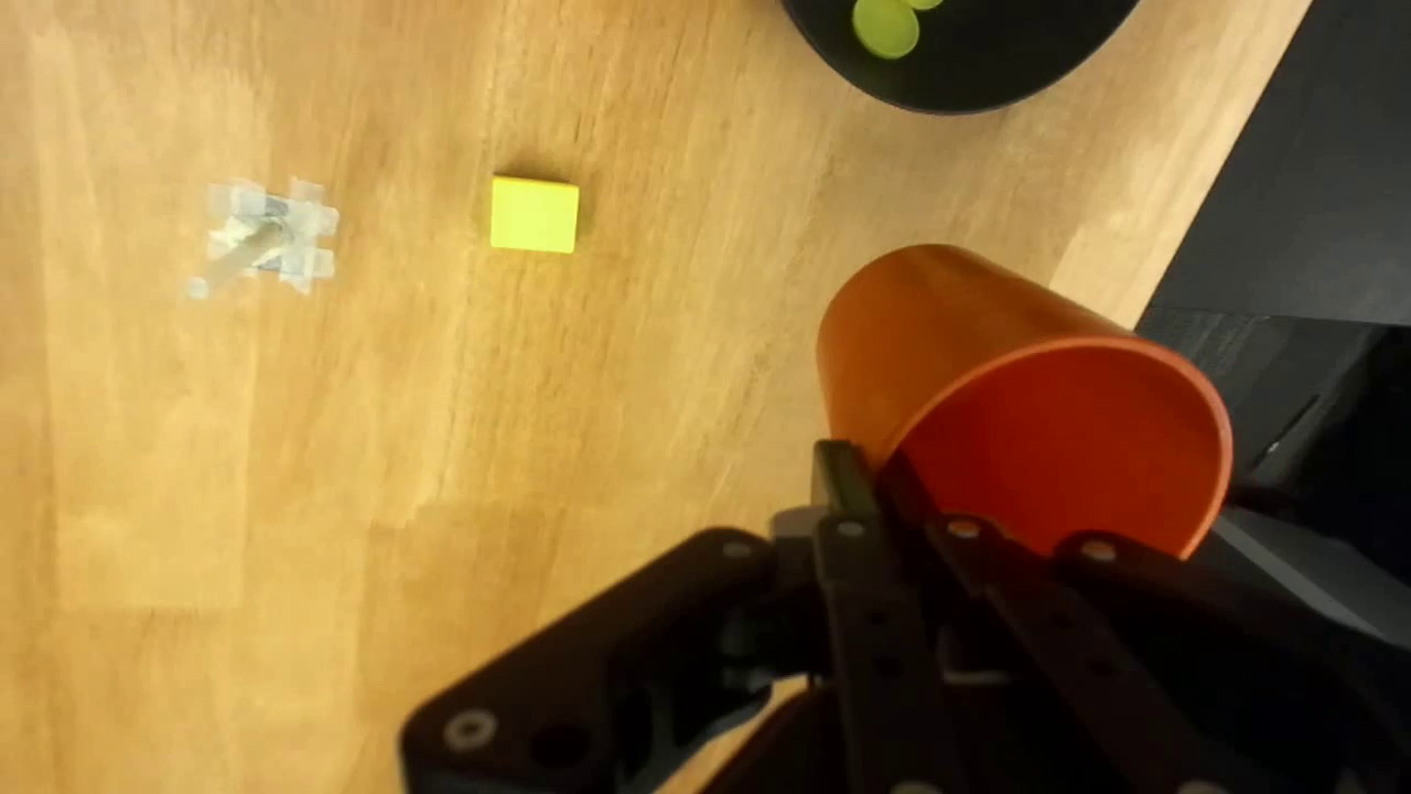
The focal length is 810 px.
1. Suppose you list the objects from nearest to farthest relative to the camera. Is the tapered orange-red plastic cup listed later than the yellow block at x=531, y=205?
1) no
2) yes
1) no
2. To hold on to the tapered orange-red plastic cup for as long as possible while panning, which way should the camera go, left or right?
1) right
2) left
1) right
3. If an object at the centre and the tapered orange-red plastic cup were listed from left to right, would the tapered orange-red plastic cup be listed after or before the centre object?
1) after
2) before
1) after
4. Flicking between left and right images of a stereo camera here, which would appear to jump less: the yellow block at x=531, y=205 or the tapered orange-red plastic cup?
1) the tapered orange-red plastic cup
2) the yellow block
2) the yellow block
